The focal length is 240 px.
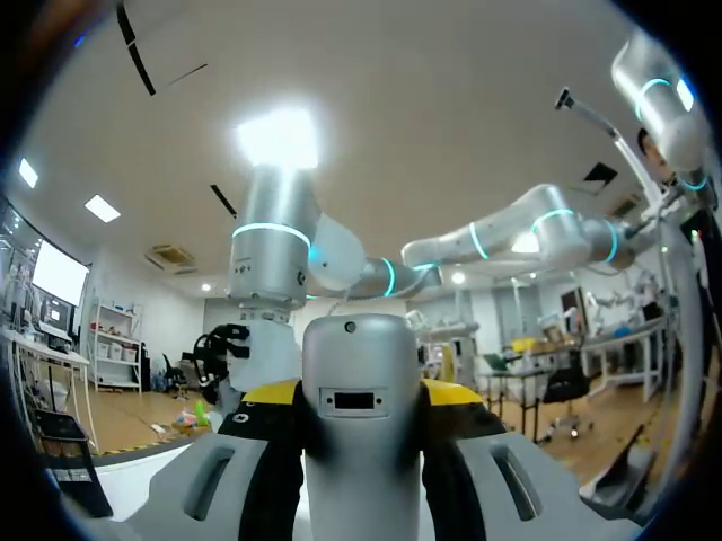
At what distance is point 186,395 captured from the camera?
133.43 inches

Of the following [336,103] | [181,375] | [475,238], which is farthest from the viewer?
[181,375]

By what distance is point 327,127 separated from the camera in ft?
5.32

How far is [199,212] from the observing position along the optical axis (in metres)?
2.34

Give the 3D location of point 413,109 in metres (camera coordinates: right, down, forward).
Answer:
(0.360, -1.302, 1.480)

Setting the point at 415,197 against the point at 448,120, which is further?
the point at 415,197

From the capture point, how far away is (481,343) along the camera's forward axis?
4.59 meters

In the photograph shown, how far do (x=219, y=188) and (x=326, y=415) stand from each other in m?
2.71

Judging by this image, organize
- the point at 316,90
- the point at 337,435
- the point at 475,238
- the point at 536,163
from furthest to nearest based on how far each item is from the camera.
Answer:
the point at 536,163 → the point at 316,90 → the point at 475,238 → the point at 337,435

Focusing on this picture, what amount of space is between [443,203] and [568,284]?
4.25 meters

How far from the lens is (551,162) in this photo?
1.78 m

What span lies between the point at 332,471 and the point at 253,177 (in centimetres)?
31.0

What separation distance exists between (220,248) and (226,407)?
3760 mm

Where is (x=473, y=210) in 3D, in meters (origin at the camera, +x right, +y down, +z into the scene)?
(1.343, -0.868, 2.721)

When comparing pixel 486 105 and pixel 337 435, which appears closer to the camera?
pixel 337 435

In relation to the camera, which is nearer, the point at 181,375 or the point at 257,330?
the point at 257,330

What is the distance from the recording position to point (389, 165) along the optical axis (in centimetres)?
206.9

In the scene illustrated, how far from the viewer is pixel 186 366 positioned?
3.93 meters

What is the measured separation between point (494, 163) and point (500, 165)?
0.07 m

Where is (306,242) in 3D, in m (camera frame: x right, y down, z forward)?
(-0.070, -0.042, 0.271)

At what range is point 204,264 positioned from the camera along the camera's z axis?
3630 millimetres

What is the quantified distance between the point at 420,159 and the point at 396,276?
1.87 meters

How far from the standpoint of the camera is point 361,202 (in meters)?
2.57
